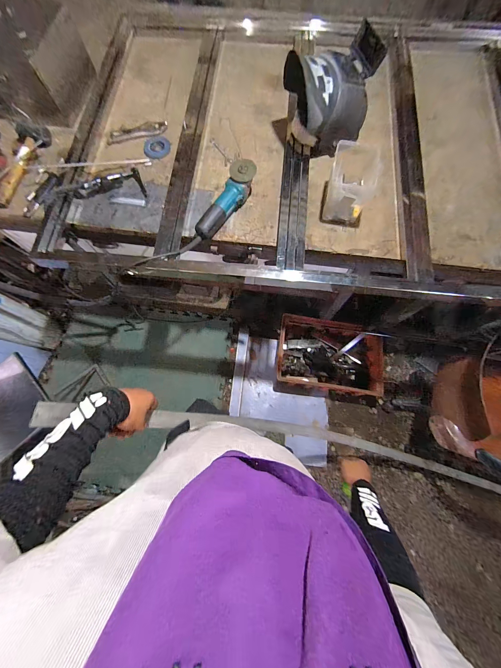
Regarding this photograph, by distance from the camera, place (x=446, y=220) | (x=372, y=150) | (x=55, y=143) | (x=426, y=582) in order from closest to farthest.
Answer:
(x=372, y=150) < (x=446, y=220) < (x=55, y=143) < (x=426, y=582)

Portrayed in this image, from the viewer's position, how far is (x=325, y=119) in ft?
2.589

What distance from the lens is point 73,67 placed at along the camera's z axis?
3.205ft

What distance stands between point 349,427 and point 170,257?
1279 mm

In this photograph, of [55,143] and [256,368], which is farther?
[256,368]

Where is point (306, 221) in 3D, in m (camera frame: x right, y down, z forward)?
(0.180, -0.362, 0.847)

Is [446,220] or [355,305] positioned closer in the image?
[446,220]

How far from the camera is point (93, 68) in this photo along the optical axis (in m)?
1.009

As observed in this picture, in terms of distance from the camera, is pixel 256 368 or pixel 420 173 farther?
pixel 256 368

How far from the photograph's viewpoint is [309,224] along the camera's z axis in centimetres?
87.0

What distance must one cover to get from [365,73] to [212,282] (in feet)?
3.430

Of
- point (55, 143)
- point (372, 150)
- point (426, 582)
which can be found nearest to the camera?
point (372, 150)

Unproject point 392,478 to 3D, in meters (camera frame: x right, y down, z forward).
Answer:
(0.755, 0.771, 1.406)

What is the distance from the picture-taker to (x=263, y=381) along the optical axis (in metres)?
1.516

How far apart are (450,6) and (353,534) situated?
7.509ft

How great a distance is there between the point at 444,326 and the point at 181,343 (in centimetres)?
143.8

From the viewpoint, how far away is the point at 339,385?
1.513m

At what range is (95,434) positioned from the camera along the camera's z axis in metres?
0.413

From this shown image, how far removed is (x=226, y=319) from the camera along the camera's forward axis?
1.585 meters

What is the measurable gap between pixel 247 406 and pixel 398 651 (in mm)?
1306

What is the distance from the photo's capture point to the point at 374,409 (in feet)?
4.857

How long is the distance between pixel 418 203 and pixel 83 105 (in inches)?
49.03

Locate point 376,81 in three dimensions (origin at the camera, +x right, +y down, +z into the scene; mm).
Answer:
(471, -940, 984)
